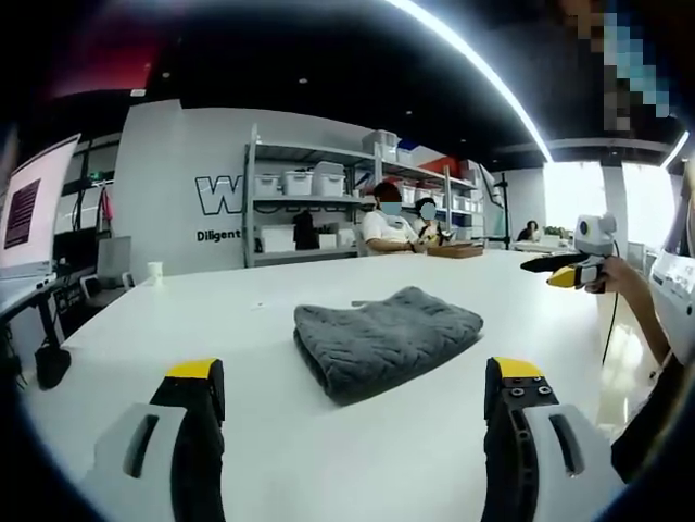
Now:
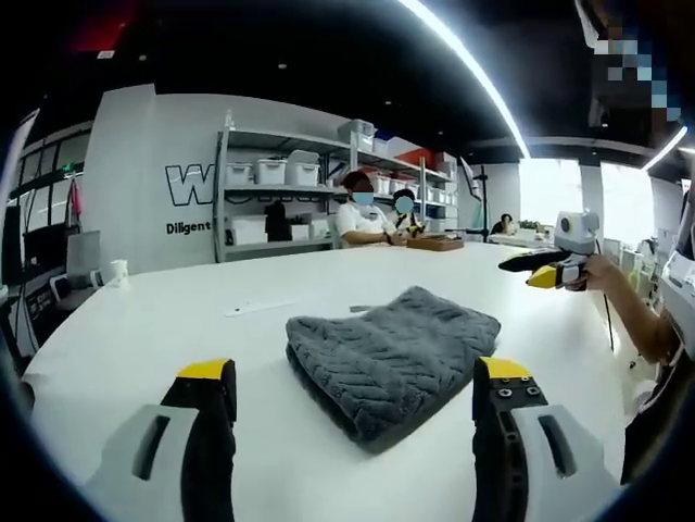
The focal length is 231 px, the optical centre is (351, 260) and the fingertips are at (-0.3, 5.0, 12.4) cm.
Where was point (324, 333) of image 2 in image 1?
[323, 318]
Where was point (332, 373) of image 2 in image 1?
[322, 344]
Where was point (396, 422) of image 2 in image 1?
[361, 381]
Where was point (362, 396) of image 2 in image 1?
[337, 358]
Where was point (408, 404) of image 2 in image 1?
[372, 368]
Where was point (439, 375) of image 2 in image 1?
[404, 352]
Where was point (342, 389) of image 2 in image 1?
[324, 353]
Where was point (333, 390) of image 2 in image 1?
[319, 357]
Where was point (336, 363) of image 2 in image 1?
[326, 338]
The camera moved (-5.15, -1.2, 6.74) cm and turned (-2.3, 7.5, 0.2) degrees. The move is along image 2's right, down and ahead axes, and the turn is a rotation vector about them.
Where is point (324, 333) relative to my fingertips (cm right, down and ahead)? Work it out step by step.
Same point in image 1: (323, 318)
Lens distortion: small
Corrected for the turn = (323, 318) rotated by (2.3, -7.5, -0.2) degrees = (292, 310)
Disparity in x = 292 - 324 = -32 px
Pixels from centre = 292 - 351 = -59 px
Depth = (focal length · move right - pixels from centre · move ahead) / disparity = (231 · (-5.15) - (-59) · 6.74) / (-32) = (-1189.65 - (-397.66)) / (-32) = -791.99 / (-32) = 24.7 cm
Right of the camera ≈ -3.1 cm
Down from the camera ≈ 8.2 cm
Offset = (right, down, depth) - fingertips = (-3.1, 8.2, 24.7) - (-0.3, 5.0, 12.4) = (-2.8, 3.2, 12.3) cm
Is that point where the fingertips would close? no
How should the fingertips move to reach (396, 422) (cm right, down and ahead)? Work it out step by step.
Same point in image 1: (361, 381)
Lens distortion: too large to triangulate
Depth by eye ≈ 13.9 cm
Right of the camera ≈ 3.4 cm
Down from the camera ≈ 12.1 cm
Offset = (right, down, depth) - fingertips = (3.4, 12.1, 13.9) - (-0.3, 5.0, 12.4) = (3.7, 7.1, 1.5) cm
Is that point where the fingertips would close? no
